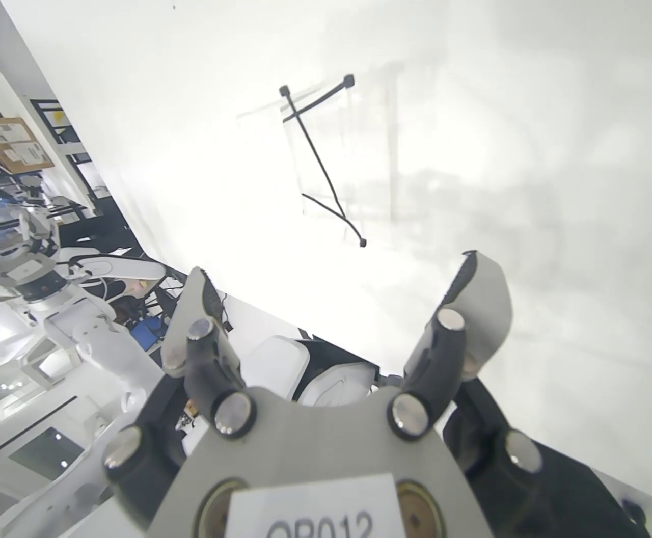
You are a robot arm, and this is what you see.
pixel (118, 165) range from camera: 44 cm
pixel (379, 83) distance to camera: 14 cm
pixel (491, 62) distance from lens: 11 cm
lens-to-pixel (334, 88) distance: 15 cm
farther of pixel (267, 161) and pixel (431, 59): Pixel (267, 161)
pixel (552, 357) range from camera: 15 cm
